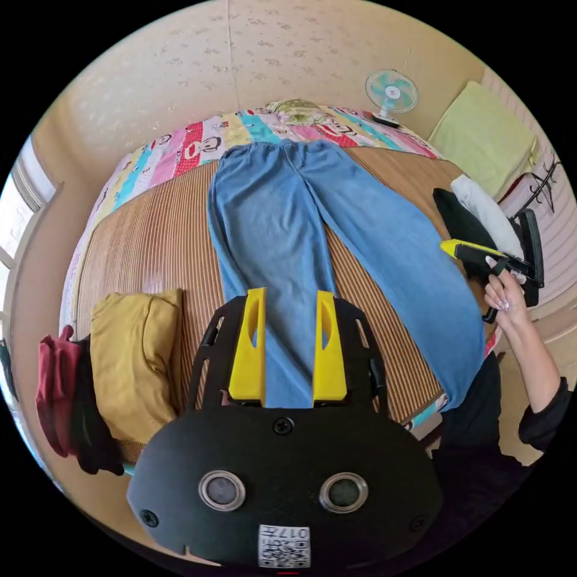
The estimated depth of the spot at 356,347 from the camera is 8 cm.
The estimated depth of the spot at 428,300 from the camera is 25 cm.
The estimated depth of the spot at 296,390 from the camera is 21 cm.
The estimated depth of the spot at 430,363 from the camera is 21 cm.
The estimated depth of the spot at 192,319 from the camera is 24 cm.
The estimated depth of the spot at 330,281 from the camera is 26 cm.
